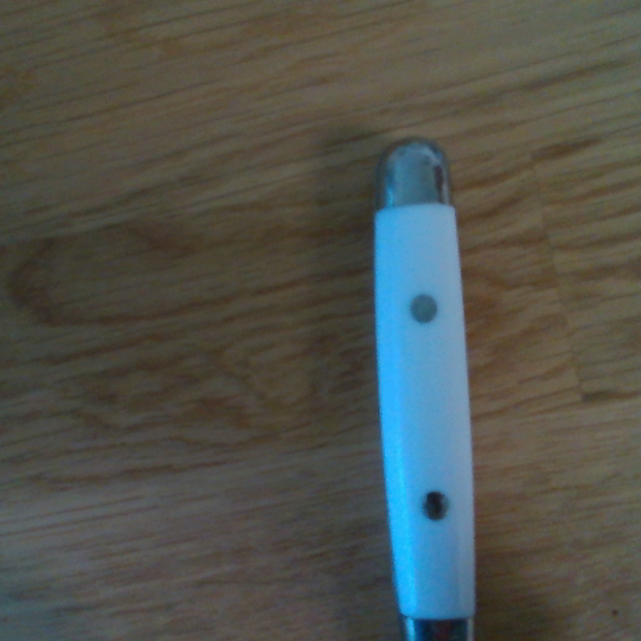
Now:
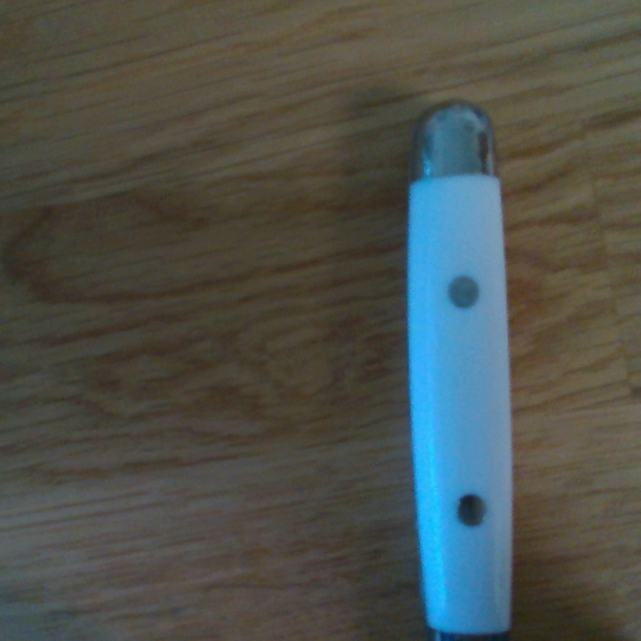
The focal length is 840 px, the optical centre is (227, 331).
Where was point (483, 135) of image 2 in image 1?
[438, 168]
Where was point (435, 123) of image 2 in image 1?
[396, 158]
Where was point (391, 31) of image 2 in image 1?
[357, 75]
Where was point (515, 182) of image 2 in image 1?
[471, 209]
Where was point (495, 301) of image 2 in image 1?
[452, 316]
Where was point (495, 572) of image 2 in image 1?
[458, 561]
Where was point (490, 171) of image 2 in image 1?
[445, 201]
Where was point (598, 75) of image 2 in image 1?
[545, 112]
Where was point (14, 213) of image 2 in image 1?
[19, 244]
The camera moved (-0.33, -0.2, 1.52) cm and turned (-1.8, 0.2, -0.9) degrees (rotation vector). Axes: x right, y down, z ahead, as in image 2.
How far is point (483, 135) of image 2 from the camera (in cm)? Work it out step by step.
Same point in image 1: (438, 168)
Lens distortion: small
Without the rotation = (438, 168) rotated by (1.8, -0.2, 0.9) degrees = (439, 144)
Disparity in x = 439 − 483 = -44 px
Pixels from centre = 439 − 227 = 212 px
Depth = (focal length × move right − pixels from centre × move ahead) / disparity = (840 × (-0.33) − 212 × 1.52) / (-44) = (-277.2 − 322.24) / (-44) = -599.44 / (-44) = 13.6 cm
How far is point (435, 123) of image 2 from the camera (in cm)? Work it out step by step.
Same point in image 1: (396, 158)
Lens distortion: small
Without the rotation = (396, 158) rotated by (1.8, -0.2, 0.9) degrees = (397, 133)
Disparity in x = 397 − 435 = -38 px
Pixels from centre = 397 − 227 = 170 px
Depth = (focal length × move right − pixels from centre × move ahead) / disparity = (840 × (-0.33) − 170 × 1.52) / (-38) = (-277.2 − 258.4) / (-38) = -535.6 / (-38) = 14.1 cm
